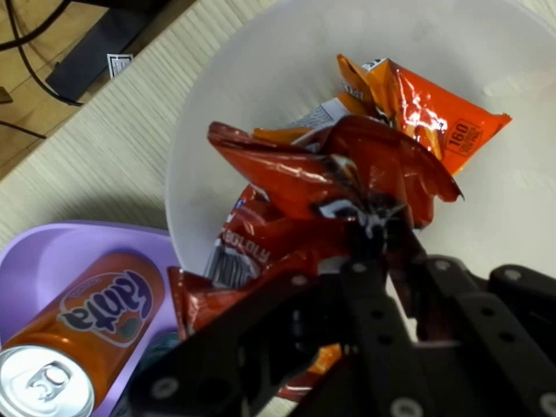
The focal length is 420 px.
Query: The spot at <465, 290> from the spot at <397, 322>, distance? (Unit: m) Number only.
Result: 0.030
Query: How far away does the spot at <318, 243> sit from the point where this was shot? (Unit: m) Number only.
Result: 0.155
Query: Measured from the camera, is the spot at <465, 290> farther than the spot at <83, 347>? True or false?
Result: false
Query: I'd like to know which is nearer the camera: the spot at <397, 322> or the spot at <152, 157>.
Result: spot at <397, 322>
